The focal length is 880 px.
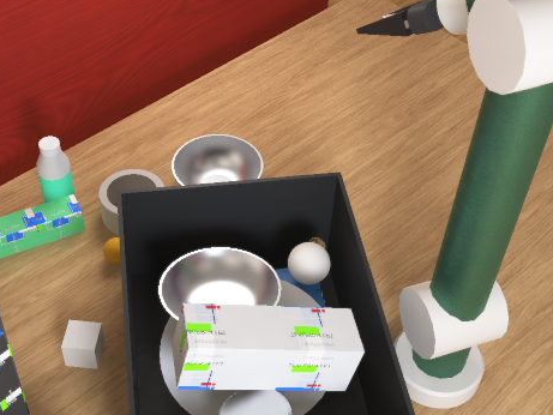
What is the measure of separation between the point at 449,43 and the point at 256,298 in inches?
31.80

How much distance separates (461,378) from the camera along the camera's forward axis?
1.14m

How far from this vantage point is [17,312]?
121.4 centimetres

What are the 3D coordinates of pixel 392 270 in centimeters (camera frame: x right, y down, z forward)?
(17.0, 9.2, 130.0)

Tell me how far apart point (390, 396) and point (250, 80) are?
2.470 ft

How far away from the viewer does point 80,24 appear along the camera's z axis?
146.1 centimetres

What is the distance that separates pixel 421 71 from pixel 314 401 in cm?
79.7

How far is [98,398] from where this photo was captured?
1.13m

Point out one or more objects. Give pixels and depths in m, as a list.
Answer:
- bowl [218, 280]: 1.134 m
- box [16, 232]: 1.260 m

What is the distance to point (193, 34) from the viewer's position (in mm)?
1679

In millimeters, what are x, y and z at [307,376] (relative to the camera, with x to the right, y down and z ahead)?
(35, 191, 998)

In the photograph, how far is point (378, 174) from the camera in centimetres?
144.0

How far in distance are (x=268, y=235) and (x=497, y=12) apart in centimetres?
56.8

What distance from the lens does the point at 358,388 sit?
115.4 centimetres

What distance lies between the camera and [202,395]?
1049mm
